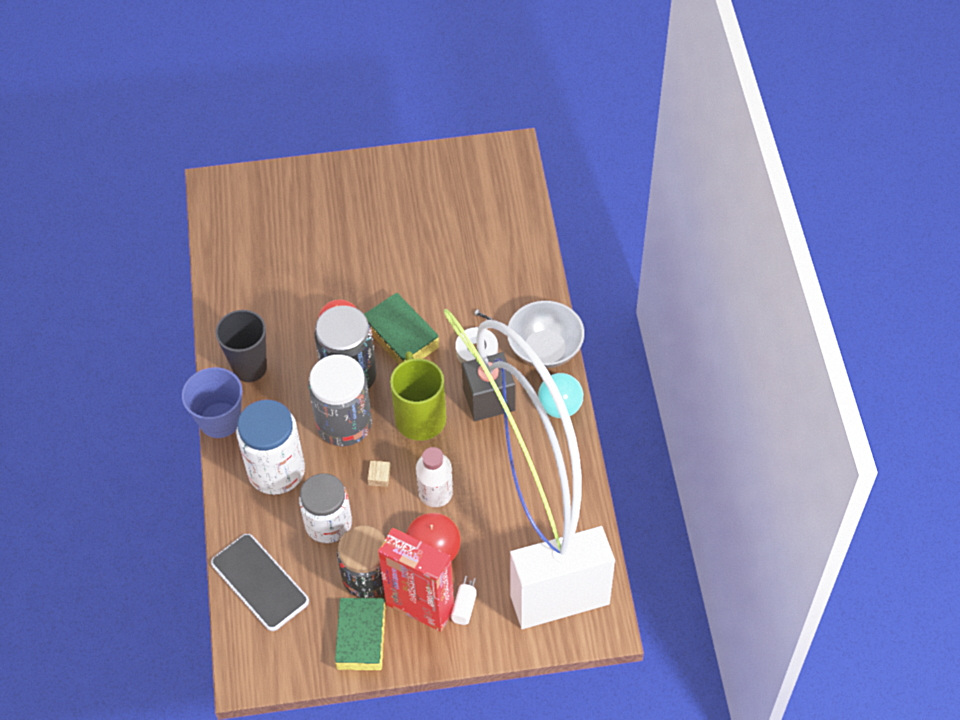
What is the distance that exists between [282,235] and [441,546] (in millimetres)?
656

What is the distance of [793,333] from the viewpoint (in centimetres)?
210.5

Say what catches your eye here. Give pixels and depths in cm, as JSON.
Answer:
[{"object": "jar", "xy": [346, 338], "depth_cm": 240.3}, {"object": "ball", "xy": [567, 392], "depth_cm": 243.2}]

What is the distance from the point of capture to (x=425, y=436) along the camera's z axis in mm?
2455

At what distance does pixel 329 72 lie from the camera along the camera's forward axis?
12.136 ft

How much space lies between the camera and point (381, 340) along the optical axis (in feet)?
8.329

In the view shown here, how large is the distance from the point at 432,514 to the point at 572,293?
44.22 inches

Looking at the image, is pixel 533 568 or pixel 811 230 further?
pixel 811 230

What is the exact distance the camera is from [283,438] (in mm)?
2308

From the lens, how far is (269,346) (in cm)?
256.0

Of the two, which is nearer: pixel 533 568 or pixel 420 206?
pixel 533 568

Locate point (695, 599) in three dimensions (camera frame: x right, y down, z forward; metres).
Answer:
(0.392, 0.436, 2.990)

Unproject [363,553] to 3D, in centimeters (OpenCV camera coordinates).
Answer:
(-16.0, 26.6, 226.1)

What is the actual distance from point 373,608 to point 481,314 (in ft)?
1.738

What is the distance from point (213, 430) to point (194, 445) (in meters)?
0.757

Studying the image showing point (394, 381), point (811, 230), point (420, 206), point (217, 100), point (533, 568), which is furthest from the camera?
point (217, 100)

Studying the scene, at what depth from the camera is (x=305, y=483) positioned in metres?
2.319

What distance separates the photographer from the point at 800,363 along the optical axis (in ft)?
6.855
